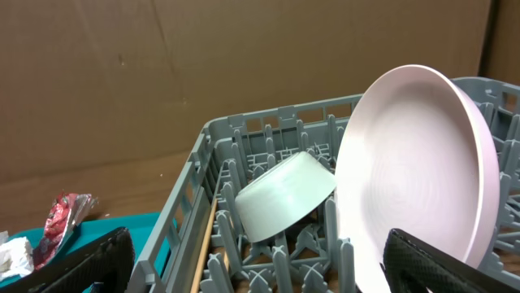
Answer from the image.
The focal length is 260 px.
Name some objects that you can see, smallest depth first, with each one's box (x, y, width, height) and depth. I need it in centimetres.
- pink plate: [336, 65, 164, 228], 20.7 cm
- white bowl: [236, 151, 100, 92], 23.8 cm
- teal tray: [0, 212, 170, 75], 39.7 cm
- red snack wrapper: [32, 191, 64, 78], 41.0 cm
- gray dish rack: [128, 77, 392, 216], 50.0 cm

